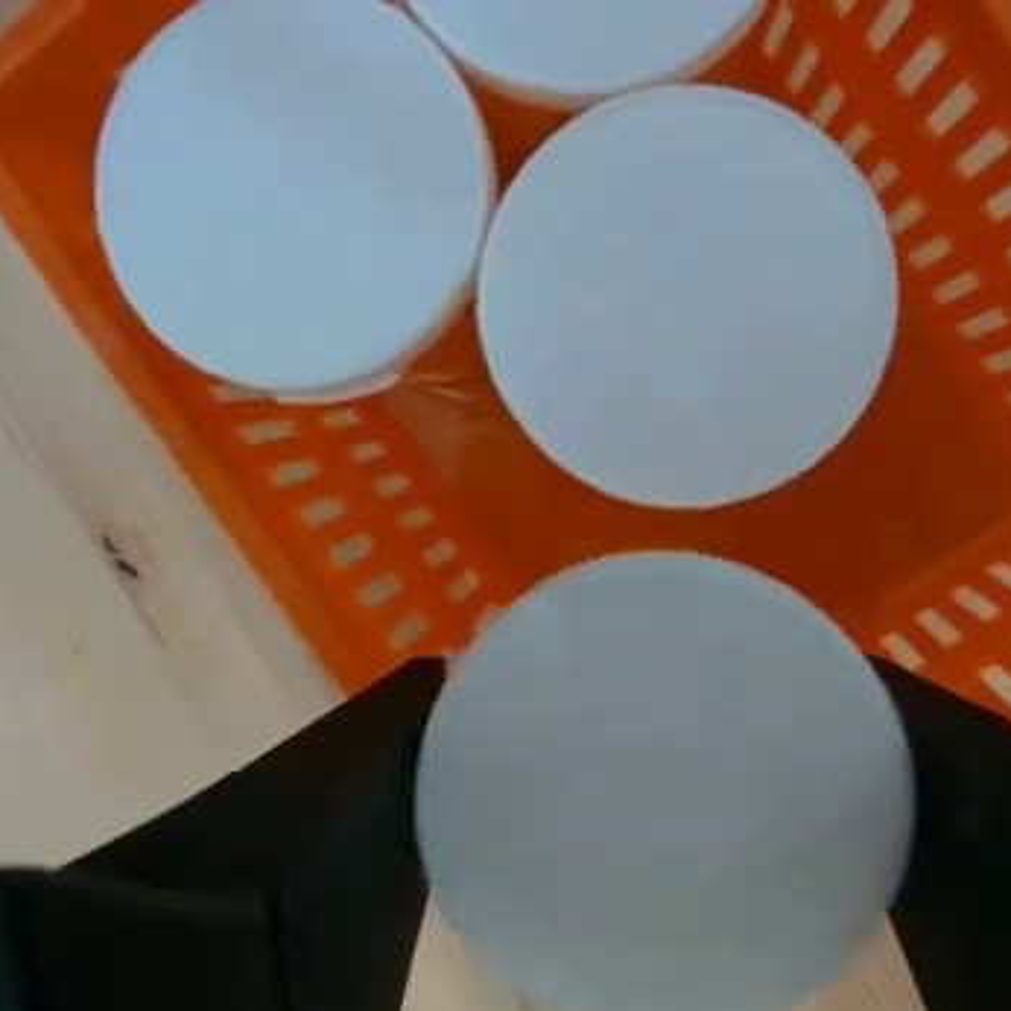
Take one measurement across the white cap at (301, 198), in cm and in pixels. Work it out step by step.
Physical span ≈ 4.5 cm
Edges: (97, 198), (492, 198)
Span in pixels = 492 - 97 = 395 px
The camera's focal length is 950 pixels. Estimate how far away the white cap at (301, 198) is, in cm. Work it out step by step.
Depth = focal length * physical span / span in pixels = 950 * 4.5 / 395 = 10.8 cm
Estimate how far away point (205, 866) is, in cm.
6.1
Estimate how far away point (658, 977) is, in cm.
7.8
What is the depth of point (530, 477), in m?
0.174
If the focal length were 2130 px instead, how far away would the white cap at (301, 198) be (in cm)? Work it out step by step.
Depth = focal length * physical span / span in pixels = 2130 * 4.5 / 395 = 24.3 cm
